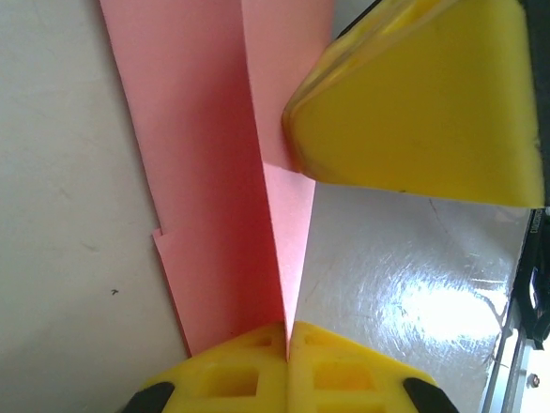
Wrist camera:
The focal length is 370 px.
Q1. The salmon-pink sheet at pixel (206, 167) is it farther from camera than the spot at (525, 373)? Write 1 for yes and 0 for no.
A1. 0

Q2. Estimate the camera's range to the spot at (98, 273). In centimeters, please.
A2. ~7.2 centimeters

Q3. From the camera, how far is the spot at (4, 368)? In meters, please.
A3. ~0.061 meters

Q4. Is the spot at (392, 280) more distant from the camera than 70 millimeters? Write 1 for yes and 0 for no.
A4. 1

